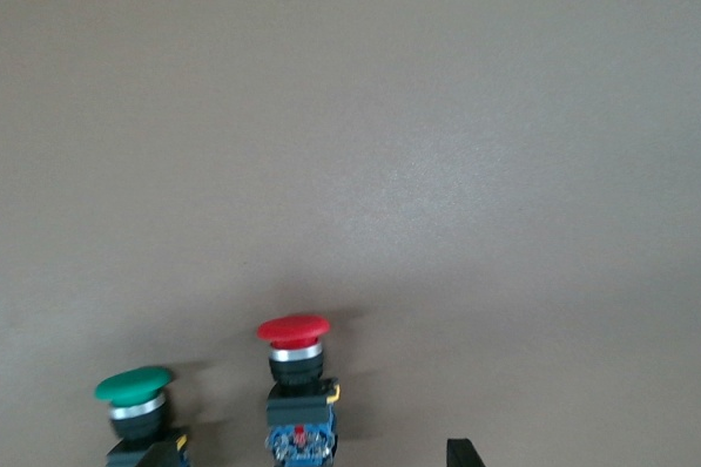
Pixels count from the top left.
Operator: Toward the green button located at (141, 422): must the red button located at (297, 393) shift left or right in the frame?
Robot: left
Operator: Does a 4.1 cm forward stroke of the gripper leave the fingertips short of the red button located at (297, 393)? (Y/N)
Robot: Y
